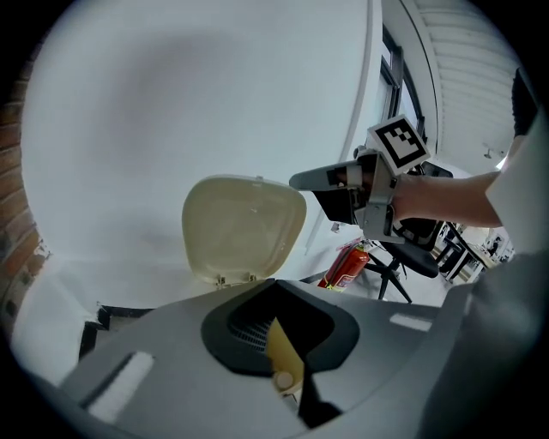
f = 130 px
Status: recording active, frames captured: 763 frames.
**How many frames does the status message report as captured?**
763 frames.

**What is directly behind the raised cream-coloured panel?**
A white wall.

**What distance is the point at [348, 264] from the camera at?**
500 mm

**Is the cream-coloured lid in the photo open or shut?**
The cream-coloured lid is open.

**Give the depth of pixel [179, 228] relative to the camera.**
301 mm

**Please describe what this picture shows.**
A wide-angle view shows a grey surface with a dark recess and a raised cream lid against a white wall, while a person's arm on the right holds a device bearing a black-and-white square marker.

